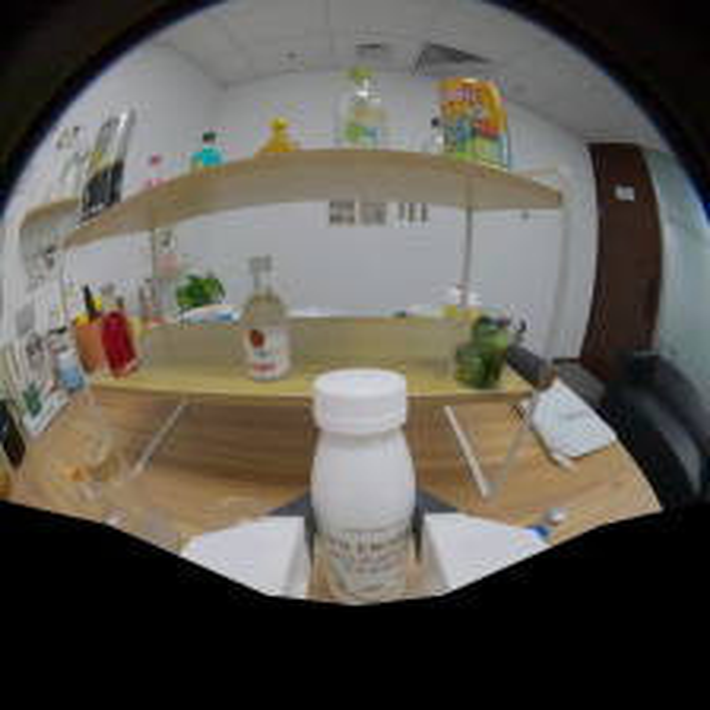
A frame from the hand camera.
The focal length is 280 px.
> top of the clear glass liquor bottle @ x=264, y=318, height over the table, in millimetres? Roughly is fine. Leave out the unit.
252
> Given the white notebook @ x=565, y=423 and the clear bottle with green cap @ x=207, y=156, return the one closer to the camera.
clear bottle with green cap
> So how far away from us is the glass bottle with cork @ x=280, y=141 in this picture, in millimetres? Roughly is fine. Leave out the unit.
225
